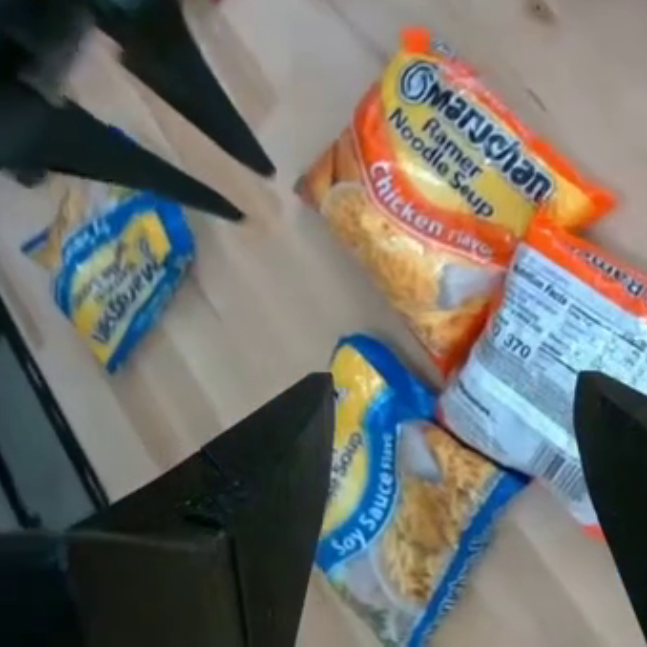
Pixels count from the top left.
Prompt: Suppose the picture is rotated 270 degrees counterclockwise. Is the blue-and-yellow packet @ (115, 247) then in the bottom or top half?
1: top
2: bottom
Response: 1

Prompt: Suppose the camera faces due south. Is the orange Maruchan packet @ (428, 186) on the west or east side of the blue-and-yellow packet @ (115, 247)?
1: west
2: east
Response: 1

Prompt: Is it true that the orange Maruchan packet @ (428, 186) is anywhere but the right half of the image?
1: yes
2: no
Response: 2

